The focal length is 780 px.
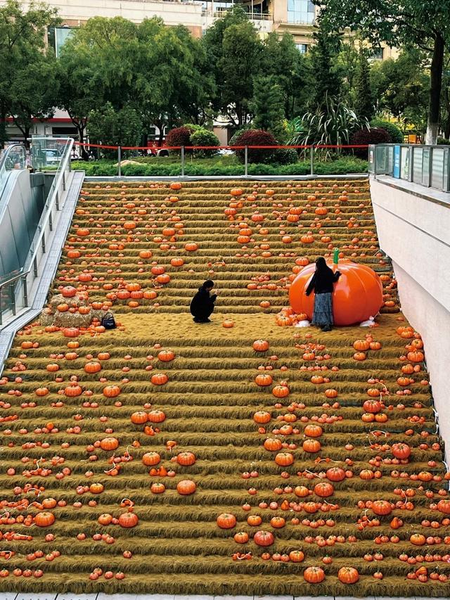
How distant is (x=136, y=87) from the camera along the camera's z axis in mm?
37312

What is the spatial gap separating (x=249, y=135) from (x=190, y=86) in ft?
57.2

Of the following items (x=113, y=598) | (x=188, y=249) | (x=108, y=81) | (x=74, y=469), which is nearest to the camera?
(x=113, y=598)

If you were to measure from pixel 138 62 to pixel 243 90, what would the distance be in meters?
6.80

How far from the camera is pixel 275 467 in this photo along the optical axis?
34.8 ft

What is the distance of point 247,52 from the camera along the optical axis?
137 feet

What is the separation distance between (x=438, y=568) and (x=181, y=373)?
4973 millimetres

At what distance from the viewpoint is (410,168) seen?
48.6 ft

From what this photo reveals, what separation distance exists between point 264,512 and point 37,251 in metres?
8.54

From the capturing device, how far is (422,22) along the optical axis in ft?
63.6

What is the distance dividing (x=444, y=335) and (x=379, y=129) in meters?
14.3

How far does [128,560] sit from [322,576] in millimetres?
2309

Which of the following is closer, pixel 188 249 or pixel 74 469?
pixel 74 469

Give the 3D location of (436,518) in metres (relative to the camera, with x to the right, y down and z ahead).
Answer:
(2.68, 2.77, 9.89)

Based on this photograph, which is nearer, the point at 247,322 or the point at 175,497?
the point at 175,497

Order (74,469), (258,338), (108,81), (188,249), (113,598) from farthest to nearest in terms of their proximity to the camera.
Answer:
(108,81)
(188,249)
(258,338)
(74,469)
(113,598)

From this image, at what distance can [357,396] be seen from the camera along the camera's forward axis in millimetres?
11805

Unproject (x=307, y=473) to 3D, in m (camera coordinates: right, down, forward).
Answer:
(1.11, 2.34, 10.48)

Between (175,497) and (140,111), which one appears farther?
(140,111)

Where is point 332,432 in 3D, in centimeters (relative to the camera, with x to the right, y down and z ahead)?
(155, 192, 1123)

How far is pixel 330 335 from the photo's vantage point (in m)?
13.0

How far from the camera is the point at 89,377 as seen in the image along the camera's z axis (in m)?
12.5

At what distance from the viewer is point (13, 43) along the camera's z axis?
38594 mm
